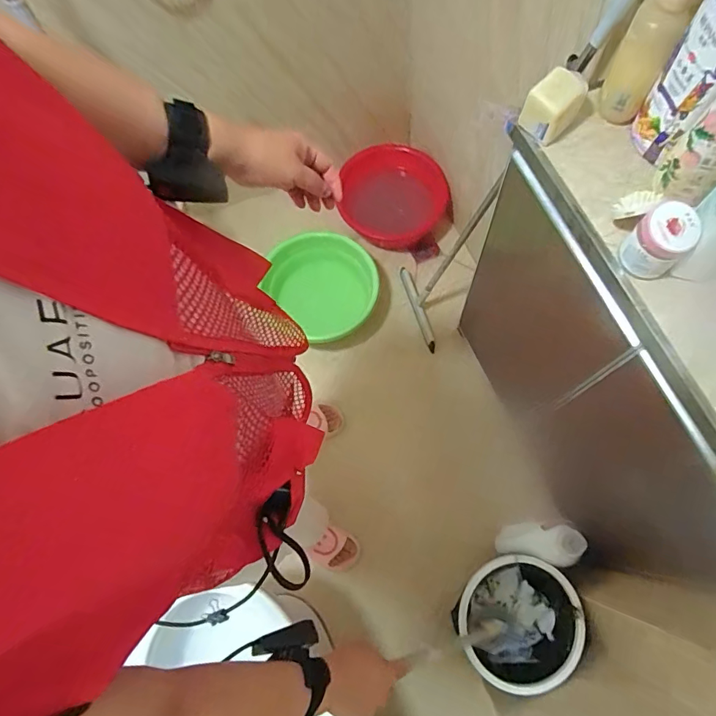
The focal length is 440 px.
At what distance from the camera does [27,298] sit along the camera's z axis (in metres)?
0.231

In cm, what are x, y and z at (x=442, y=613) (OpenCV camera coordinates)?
(24.1, 70.6, 113.9)

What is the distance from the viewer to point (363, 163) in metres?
1.580

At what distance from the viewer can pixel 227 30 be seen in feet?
3.990

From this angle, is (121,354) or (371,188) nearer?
(121,354)

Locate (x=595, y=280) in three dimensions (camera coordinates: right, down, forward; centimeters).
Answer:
(36.8, -11.5, 64.2)

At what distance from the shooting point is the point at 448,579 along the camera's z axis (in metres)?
1.217

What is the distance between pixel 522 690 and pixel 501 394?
77.8 centimetres

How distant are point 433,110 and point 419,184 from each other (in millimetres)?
218

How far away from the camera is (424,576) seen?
124.1cm

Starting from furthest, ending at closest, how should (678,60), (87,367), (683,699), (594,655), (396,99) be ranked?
(396,99) > (594,655) > (683,699) > (678,60) > (87,367)

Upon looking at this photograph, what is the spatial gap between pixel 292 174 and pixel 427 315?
98.5 cm

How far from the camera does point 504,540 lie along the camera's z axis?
1.001 metres

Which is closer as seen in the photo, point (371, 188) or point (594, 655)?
point (594, 655)

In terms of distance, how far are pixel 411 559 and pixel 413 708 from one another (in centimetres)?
49.1

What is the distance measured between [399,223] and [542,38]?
733 millimetres

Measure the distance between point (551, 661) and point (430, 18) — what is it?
166.7 centimetres

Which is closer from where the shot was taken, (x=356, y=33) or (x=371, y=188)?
(x=356, y=33)

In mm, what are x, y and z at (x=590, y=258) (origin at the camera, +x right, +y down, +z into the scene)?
(349, -144, 627)

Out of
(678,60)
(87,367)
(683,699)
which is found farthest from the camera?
(683,699)

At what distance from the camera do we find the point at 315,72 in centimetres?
137.3

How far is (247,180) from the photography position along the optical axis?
545 millimetres

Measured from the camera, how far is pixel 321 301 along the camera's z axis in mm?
1396
